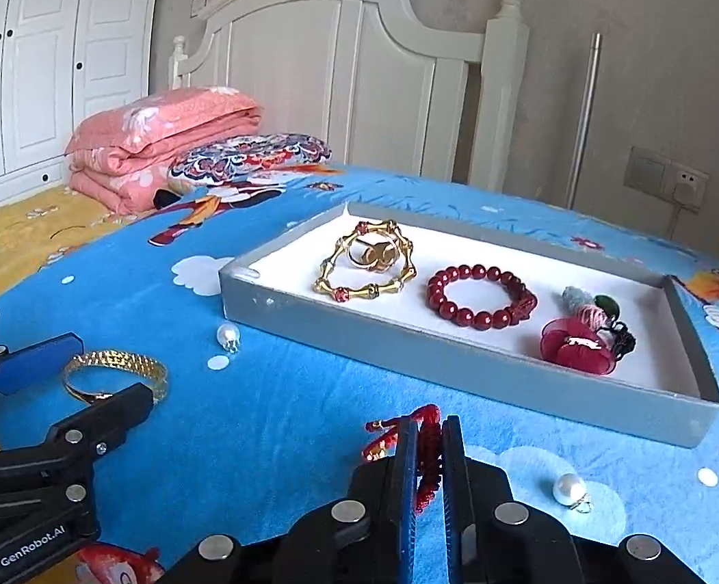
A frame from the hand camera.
camera to the surface at (310, 448) distance pls
I need it in cm. A rough figure will do. Answer: 18 cm
From where this photo was taken, how far away is the tray at (691, 415)? I need it in cm. A rough figure will do. Answer: 15 cm
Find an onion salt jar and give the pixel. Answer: onion salt jar not visible
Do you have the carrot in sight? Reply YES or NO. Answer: NO
